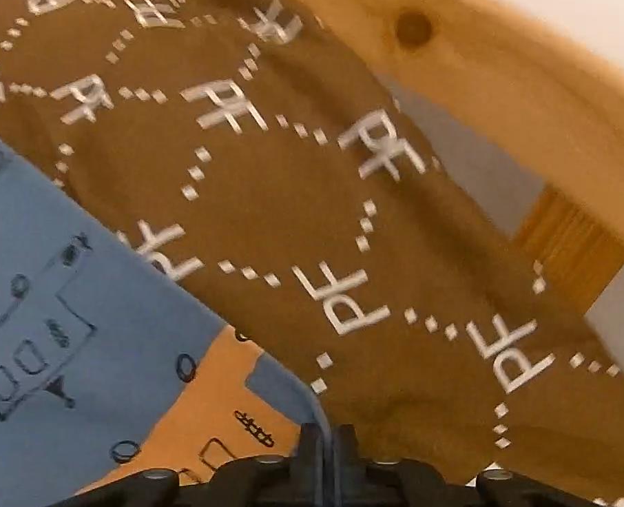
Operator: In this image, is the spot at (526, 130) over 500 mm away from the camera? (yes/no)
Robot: no
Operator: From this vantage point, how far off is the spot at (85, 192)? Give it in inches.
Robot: about 8.8 in
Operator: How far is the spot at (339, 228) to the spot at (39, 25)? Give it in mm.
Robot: about 223 mm
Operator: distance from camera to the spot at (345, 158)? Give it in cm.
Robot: about 23.5 cm
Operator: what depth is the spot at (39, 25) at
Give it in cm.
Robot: about 26.1 cm
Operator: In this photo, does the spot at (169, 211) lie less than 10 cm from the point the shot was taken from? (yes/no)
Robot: no
